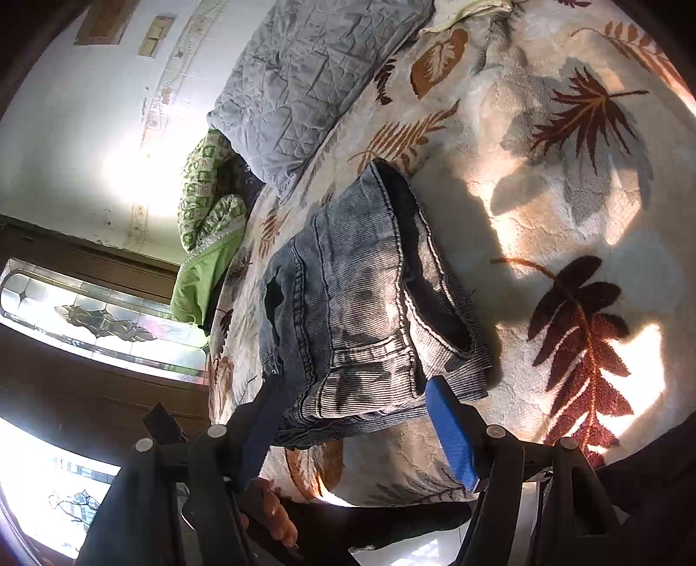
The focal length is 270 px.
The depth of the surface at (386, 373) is 147 millimetres.
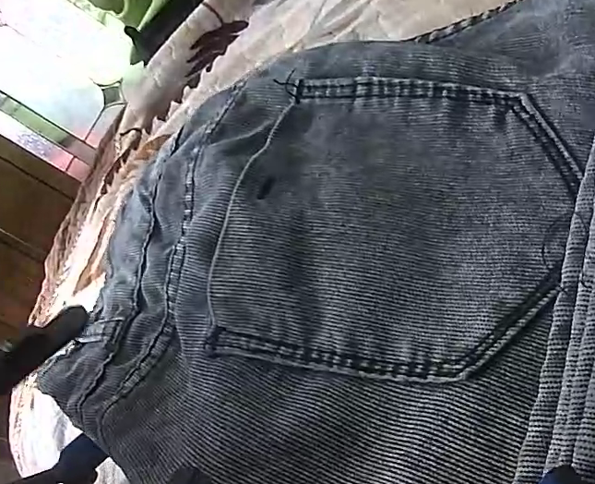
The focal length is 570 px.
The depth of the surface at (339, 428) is 159 millimetres.
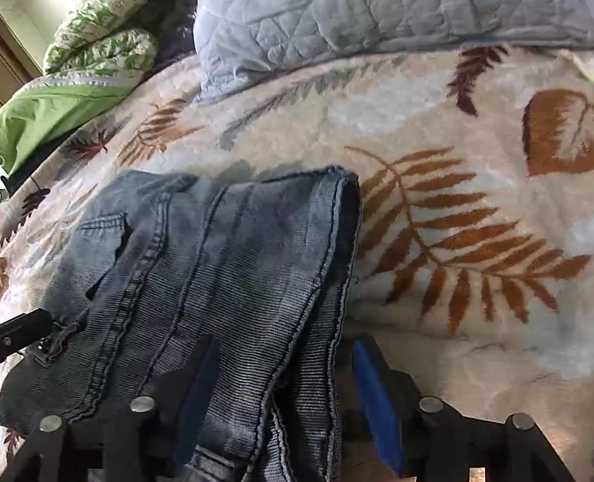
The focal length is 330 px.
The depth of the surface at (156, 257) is 167 millimetres.
